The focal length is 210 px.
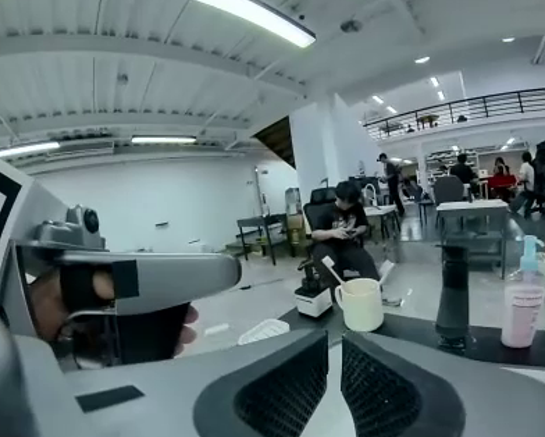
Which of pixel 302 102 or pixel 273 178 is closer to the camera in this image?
pixel 302 102

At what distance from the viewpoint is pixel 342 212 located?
76.34 inches

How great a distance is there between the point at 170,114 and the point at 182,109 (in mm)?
265

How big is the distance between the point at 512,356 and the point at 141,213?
5623 millimetres

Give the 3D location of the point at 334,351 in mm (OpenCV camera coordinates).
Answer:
(109, 264, 360)

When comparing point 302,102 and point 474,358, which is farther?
point 302,102

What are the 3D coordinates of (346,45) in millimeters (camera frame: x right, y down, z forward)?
(767, -2159, 2082)

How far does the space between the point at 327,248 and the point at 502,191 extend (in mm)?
3491

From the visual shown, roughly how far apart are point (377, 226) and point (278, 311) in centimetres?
158.8

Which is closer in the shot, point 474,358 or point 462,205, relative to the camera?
point 474,358

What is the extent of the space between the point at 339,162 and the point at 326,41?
5.287 ft

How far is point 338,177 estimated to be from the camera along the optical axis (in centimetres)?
291.6

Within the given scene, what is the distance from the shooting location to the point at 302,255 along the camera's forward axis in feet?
12.685

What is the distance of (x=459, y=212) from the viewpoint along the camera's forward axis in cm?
156.4

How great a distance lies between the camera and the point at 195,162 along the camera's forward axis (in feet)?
17.697

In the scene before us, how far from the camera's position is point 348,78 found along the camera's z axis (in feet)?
8.185

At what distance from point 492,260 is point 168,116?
524.2 cm

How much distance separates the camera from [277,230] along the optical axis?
4.478m

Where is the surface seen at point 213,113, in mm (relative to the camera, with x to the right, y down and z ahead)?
(-1171, -1939, 3872)

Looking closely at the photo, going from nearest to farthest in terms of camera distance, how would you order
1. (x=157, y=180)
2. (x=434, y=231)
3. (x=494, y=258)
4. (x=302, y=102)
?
1. (x=494, y=258)
2. (x=434, y=231)
3. (x=302, y=102)
4. (x=157, y=180)

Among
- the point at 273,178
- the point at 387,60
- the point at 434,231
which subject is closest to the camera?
the point at 387,60

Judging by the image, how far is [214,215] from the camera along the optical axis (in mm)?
5672

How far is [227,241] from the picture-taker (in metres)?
5.829
